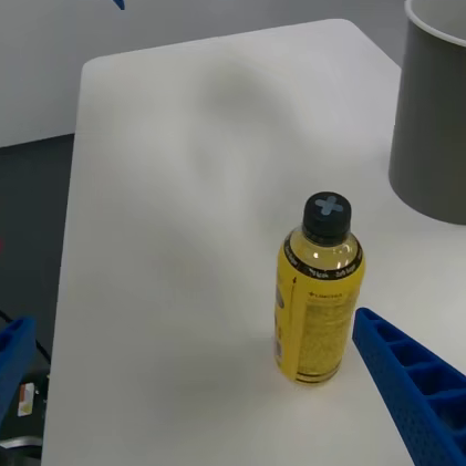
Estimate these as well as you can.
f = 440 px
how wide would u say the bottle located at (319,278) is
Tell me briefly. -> In reality, the bottle located at (319,278) is 2.3 in wide.
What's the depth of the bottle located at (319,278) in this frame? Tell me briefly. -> Looking through the camera, the bottle located at (319,278) is about 11.6 in away.
